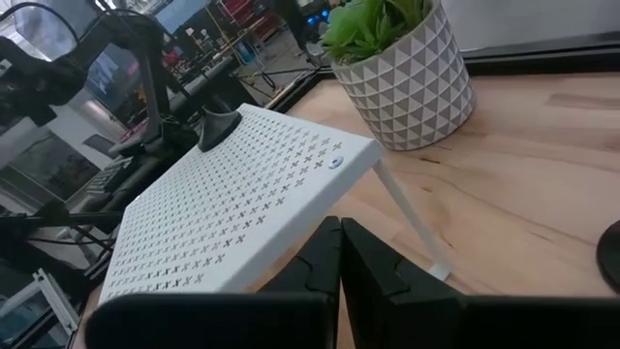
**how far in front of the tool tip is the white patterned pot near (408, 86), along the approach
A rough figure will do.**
Around 24 cm forward.

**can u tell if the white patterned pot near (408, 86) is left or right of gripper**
Right, that's it.

